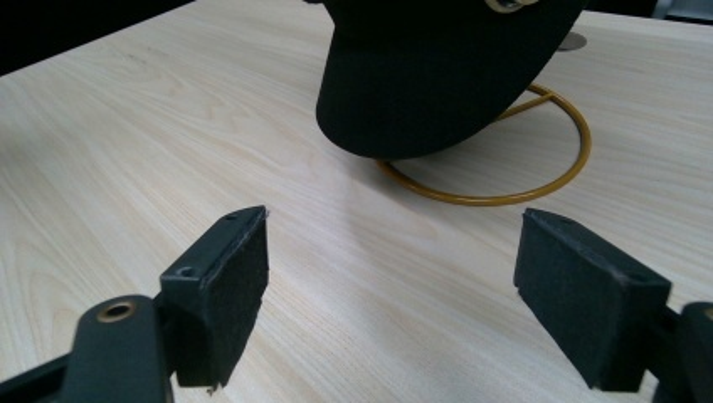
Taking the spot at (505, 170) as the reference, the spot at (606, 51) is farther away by 9.2 cm.
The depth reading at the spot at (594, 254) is 7.1 cm.
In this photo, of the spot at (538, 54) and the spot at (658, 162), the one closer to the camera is the spot at (538, 54).
